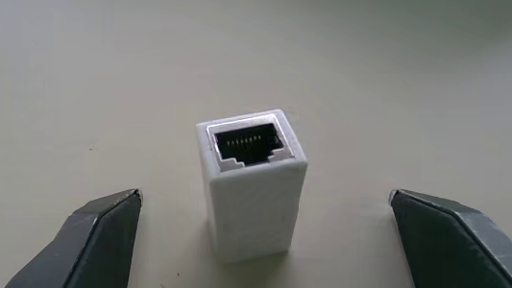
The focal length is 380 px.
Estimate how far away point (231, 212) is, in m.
0.083
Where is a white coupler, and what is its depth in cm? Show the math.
Position in the image: (252, 182)
Endpoints: (206, 192), (304, 179)
Apparent size = sqrt((304 - 206)**2 + (192 - 179)**2) = 99 px
Real size ~ 2.1 cm
Distance = focal length * real size / apparent size = 380 * 2.1 / 99 = 8.1 cm
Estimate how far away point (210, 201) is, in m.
0.082
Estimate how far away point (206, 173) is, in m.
0.082
